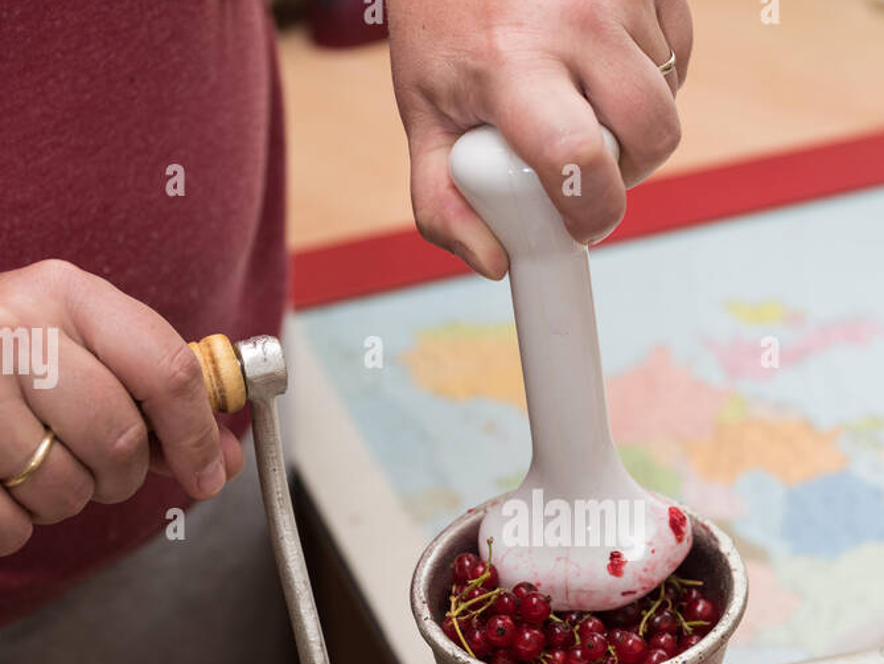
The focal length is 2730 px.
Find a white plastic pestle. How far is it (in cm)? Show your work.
Location: (564, 408)
Edge pixels: (494, 128), (604, 610)
Apparent size = sqrt((604 - 494)^2 + (610 - 128)^2) = 494 px
True size ≈ 15.9 cm
Depth = focal length * true size / apparent size = 2730 * 15.9 / 494 = 87.9 cm
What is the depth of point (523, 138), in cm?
83.8
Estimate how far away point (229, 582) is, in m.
1.176
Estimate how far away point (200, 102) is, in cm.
103.8
